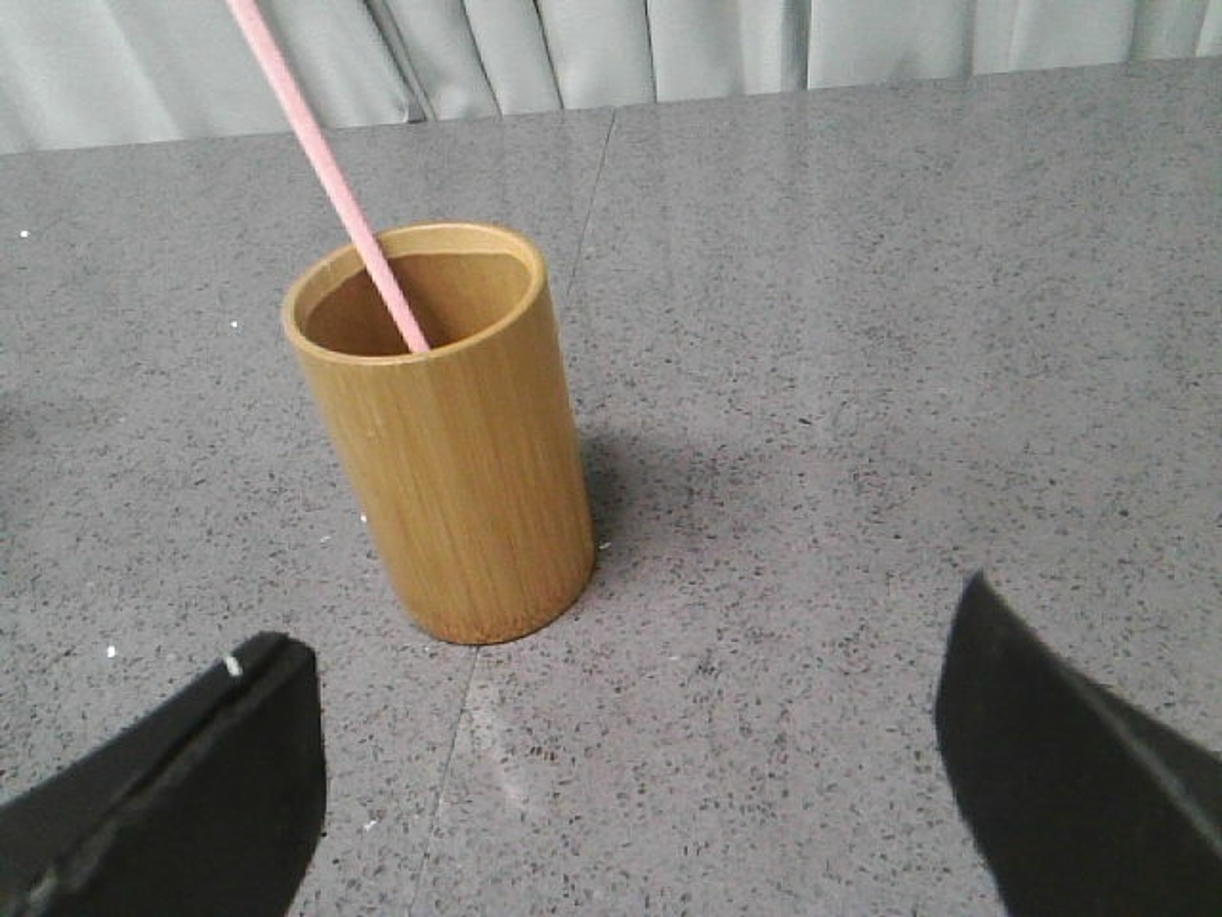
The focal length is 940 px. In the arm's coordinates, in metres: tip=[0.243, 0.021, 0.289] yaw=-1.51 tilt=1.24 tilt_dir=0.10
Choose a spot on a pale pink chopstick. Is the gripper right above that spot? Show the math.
Pale pink chopstick: pixel (329, 176)
Spot straight below the gripper: below the image
Offset right in the image ≈ -0.094 m
Offset up in the image ≈ 0.217 m
Image right, in the arm's axes = (cos(yaw), sin(yaw)) = (cos(-1.51), sin(-1.51)) = (0.061, -0.998)
Image up, in the arm's axes = (-sin(yaw), cos(yaw)) = (0.998, 0.061)
Move = offset right * image right + offset up * image up = -0.094 * (0.061, -0.998) + 0.217 * (0.998, 0.061) = (0.211, 0.107) m
New position = tip + move = (0.243, 0.021) + (0.211, 0.107) = (0.454, 0.128) m
Length of the move = sqrt(0.211^2 + 0.107^2) = 0.237 m
Lined up (within 0.02 m)? 0.237 >= 0.02, so no
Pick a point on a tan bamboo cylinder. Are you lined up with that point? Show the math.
Tan bamboo cylinder: pixel (468, 461)
Spot straight below the gripper: below the image
Offset right in the image ≈ -0.057 m
Offset up in the image ≈ 0.148 m
Image right, in the arm's axes = (cos(yaw), sin(yaw)) = (cos(-1.51), sin(-1.51)) = (0.061, -0.998)
Image up, in the arm's axes = (-sin(yaw), cos(yaw)) = (0.998, 0.061)
Move = offset right * image right + offset up * image up = -0.057 * (0.061, -0.998) + 0.148 * (0.998, 0.061) = (0.144, 0.066) m
New position = tip + move = (0.243, 0.021) + (0.144, 0.066) = (0.387, 0.087) m
Length of the move = sqrt(0.144^2 + 0.066^2) = 0.158 m
Lined up (within 0.02 m)? 0.158 >= 0.02, so no
